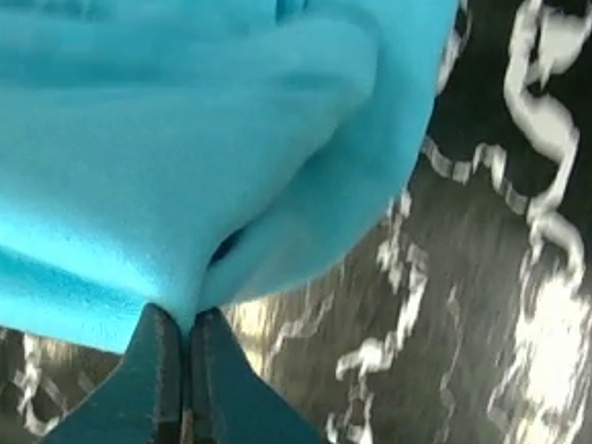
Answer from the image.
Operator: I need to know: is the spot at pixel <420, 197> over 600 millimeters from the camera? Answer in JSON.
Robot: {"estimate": false}
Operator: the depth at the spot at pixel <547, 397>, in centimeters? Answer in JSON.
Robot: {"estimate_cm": 29.3}
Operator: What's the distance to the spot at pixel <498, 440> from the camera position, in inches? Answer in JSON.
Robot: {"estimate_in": 11.9}
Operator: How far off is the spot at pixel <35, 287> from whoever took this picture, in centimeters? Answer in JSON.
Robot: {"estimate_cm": 16.2}
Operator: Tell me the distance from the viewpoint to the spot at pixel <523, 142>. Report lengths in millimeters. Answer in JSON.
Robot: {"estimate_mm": 277}
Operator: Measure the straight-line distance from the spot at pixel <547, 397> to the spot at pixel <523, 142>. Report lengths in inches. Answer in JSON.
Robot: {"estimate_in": 3.6}
